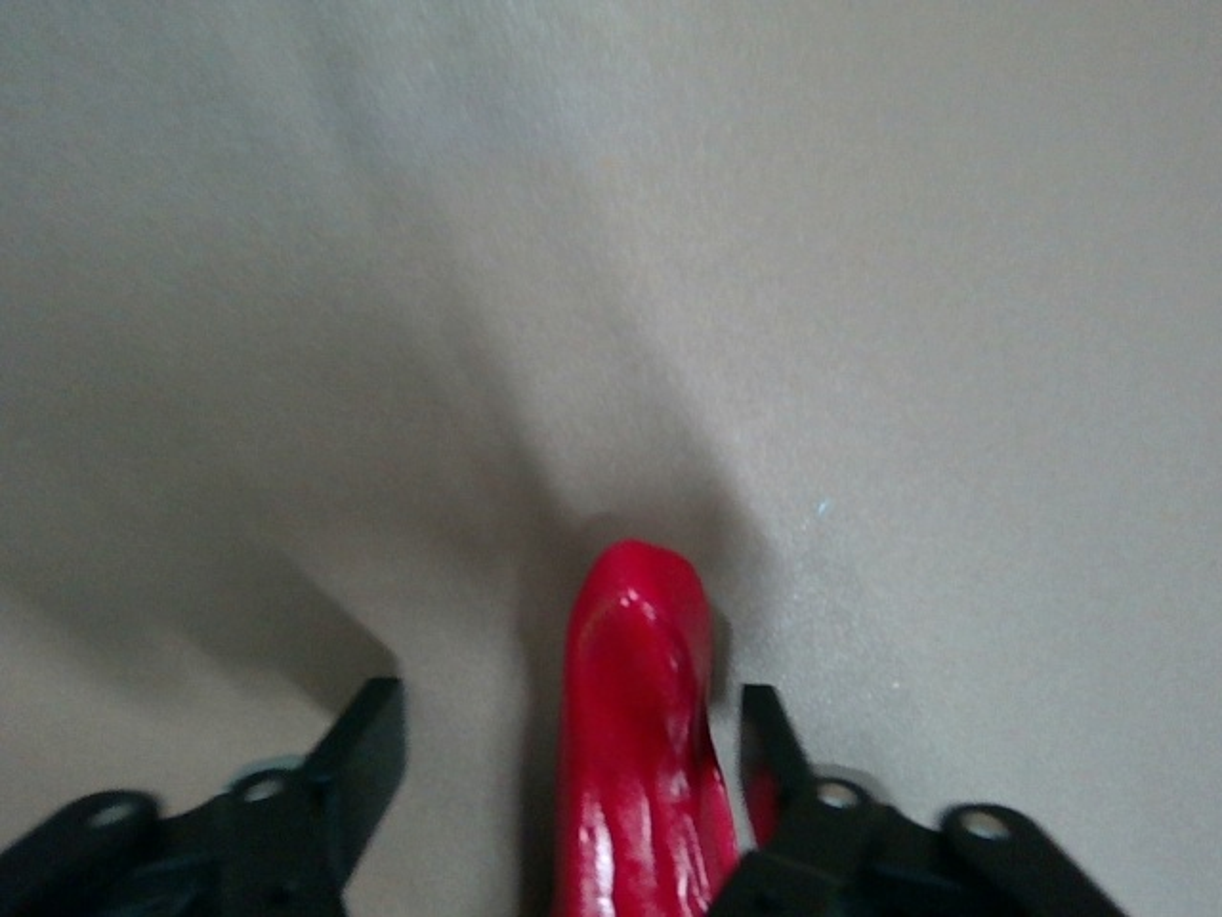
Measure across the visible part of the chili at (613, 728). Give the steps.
Physical size: about 2.8 cm
Edges: (561, 727), (709, 731)
Size in pixels = sqrt((709 - 561)^2 + (731 - 727)^2) = 148 px
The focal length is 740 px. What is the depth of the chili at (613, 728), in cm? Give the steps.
Distance from the camera = focal length * physical size / size in pixels = 740 * 2.8 / 148 = 14.0 cm
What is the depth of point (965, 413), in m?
0.15
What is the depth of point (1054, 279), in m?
0.15
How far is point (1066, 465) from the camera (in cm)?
15.5
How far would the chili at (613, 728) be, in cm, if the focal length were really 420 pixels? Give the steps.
Distance from the camera = focal length * physical size / size in pixels = 420 * 2.8 / 148 = 7.9 cm
